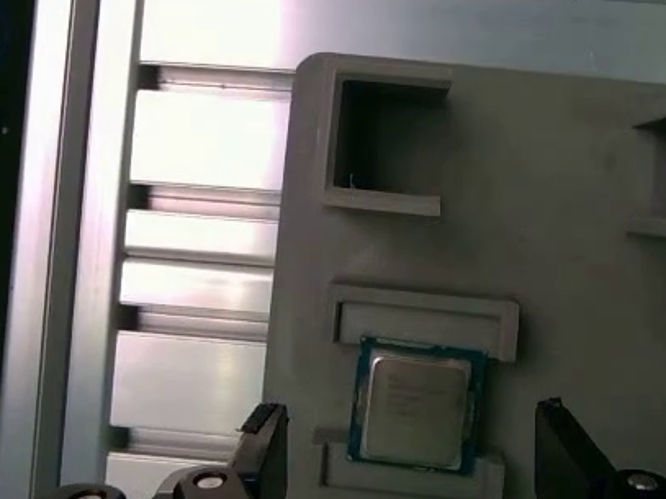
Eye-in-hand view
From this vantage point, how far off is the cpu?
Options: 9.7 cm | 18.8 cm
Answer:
18.8 cm
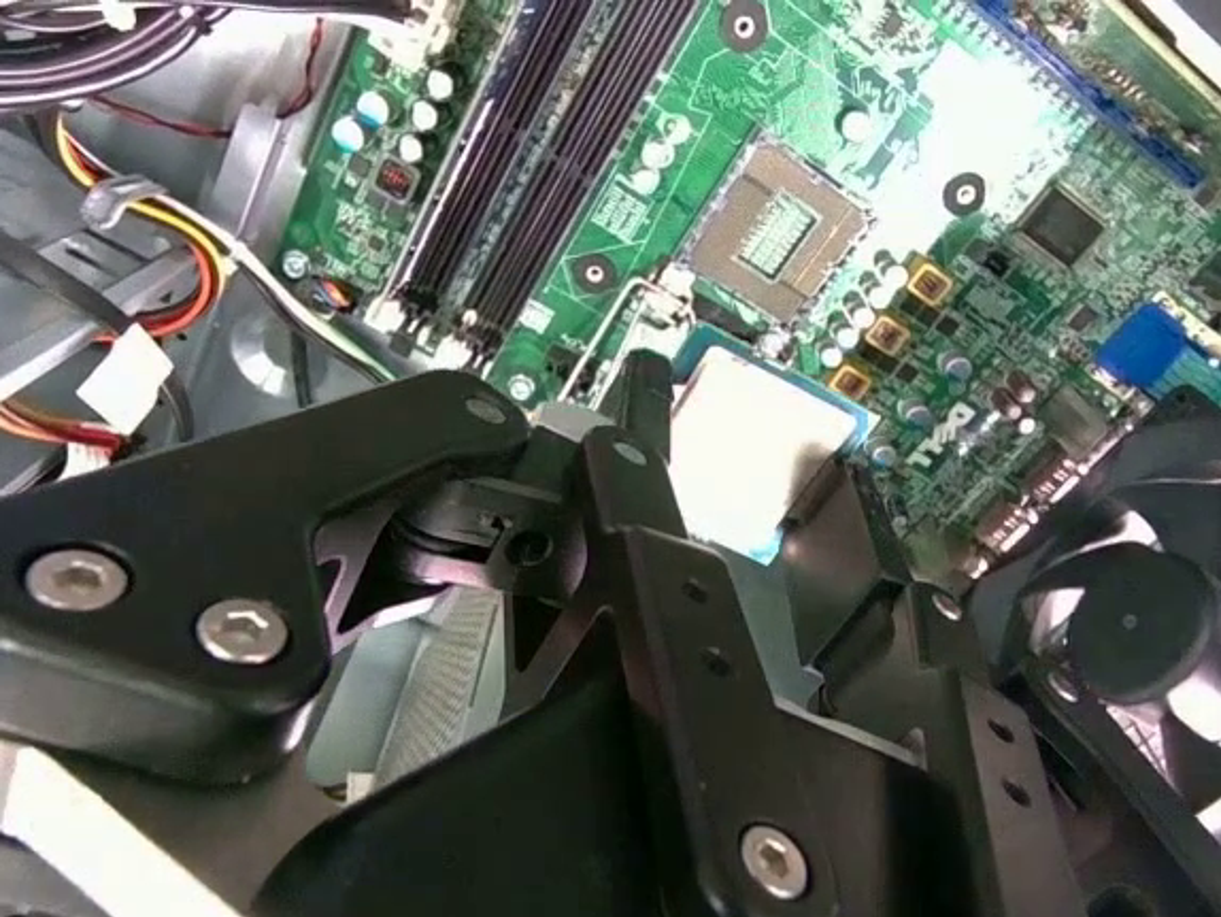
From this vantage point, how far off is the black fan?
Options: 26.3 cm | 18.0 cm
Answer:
18.0 cm
